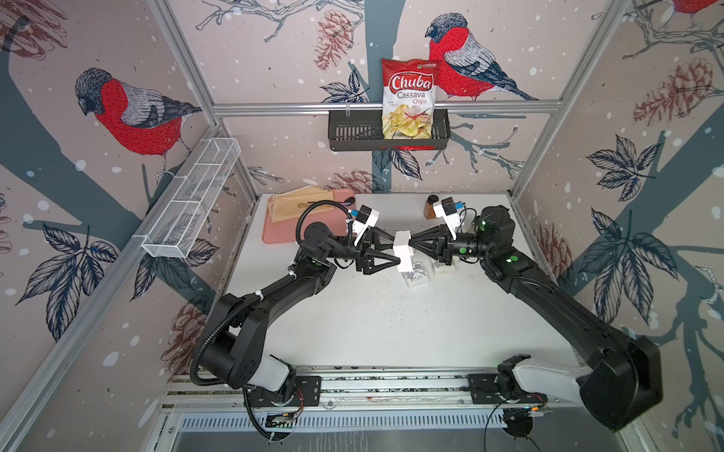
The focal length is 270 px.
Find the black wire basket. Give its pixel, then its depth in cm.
(347, 132), 107.7 cm
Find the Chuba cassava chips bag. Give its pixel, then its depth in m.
(409, 88), 0.843 m
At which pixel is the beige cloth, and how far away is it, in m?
(291, 203), 1.195 m
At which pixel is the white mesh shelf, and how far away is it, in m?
(169, 236), 0.704 m
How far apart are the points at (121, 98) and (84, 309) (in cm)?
46.6
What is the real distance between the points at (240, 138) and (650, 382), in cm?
123.4
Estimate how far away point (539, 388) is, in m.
0.578
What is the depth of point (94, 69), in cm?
57.2
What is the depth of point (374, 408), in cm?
72.8
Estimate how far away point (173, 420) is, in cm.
71.6
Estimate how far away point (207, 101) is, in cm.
90.9
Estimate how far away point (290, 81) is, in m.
0.901
